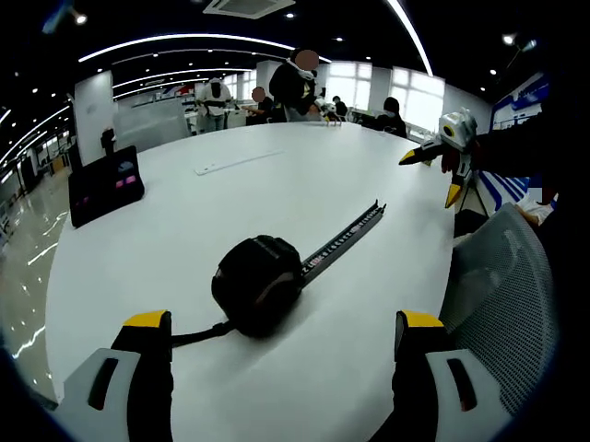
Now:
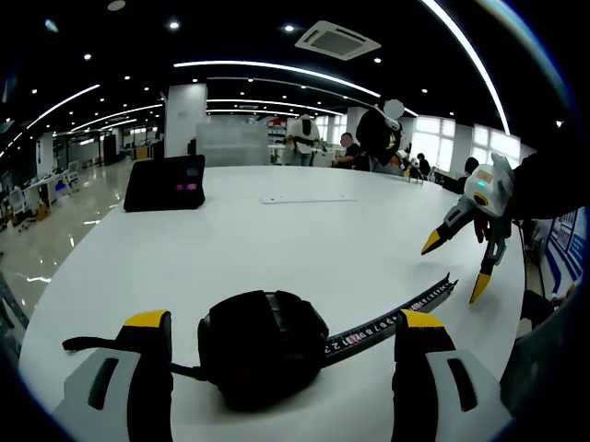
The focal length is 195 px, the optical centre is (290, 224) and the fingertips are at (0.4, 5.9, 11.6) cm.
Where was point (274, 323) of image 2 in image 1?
[269, 254]
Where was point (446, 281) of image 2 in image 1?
[376, 206]
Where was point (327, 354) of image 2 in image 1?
[302, 275]
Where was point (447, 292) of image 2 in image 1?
[379, 215]
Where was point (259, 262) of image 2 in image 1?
[218, 226]
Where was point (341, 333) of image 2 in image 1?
[305, 260]
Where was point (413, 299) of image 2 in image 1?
[352, 223]
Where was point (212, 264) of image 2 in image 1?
[180, 241]
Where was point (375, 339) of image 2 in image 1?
[331, 259]
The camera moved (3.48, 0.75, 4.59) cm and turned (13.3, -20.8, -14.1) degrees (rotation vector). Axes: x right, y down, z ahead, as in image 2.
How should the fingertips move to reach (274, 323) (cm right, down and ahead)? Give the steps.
Same point in image 1: (269, 254)
Lens distortion: small
Corrected for the turn = (269, 254) rotated by (-13.3, 20.8, 14.1) degrees = (328, 307)
Disparity in x = 328 - 274 = 54 px
Pixels from centre = 328 - 290 = 38 px
Depth = (focal length · move right - pixels from centre · move ahead) / disparity = (195 · 3.48 - 38 · 4.59) / 54 = (678.6 - 174.42) / 54 = 504.18 / 54 = 9.3 cm
Right of the camera ≈ -0.8 cm
Down from the camera ≈ 5.2 cm
From the fingertips = (right, down, depth) - fingertips = (-0.8, 5.2, 9.3) - (0.4, 5.9, 11.6) = (-1.2, -0.7, -2.3) cm
Between the fingers? yes
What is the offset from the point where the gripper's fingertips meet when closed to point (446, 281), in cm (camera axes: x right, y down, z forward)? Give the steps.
Same point in image 1: (376, 206)
Lens distortion: too large to triangulate
Estimated depth ≈ 22.1 cm
Right of the camera ≈ 24.3 cm
Down from the camera ≈ 8.8 cm
From the fingertips = (right, down, depth) - fingertips = (24.3, 8.8, 22.1) - (0.4, 5.9, 11.6) = (23.9, 2.9, 10.5) cm
Between the fingers? no
